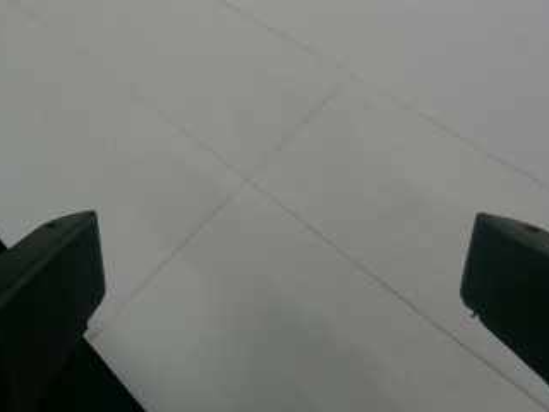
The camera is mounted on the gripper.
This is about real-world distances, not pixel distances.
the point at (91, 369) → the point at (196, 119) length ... 5.6 inches
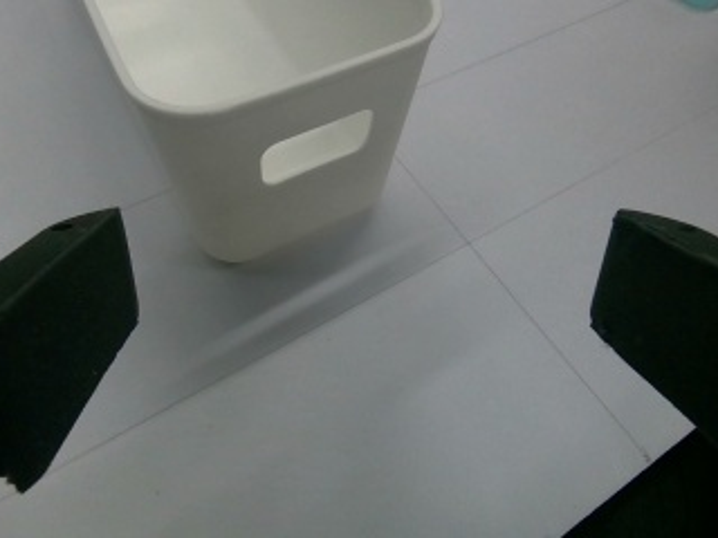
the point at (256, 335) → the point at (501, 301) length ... 4.1 inches
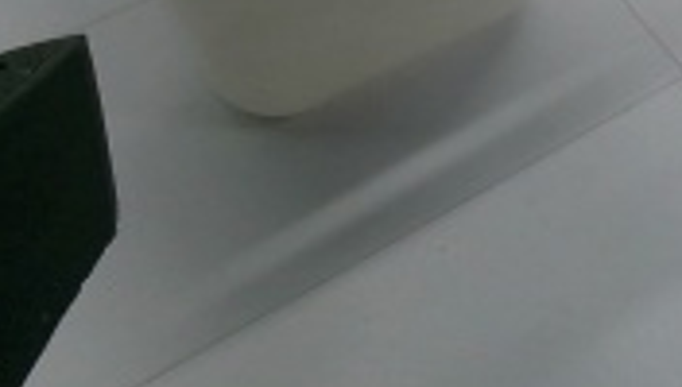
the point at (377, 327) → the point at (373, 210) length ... 1.1 inches
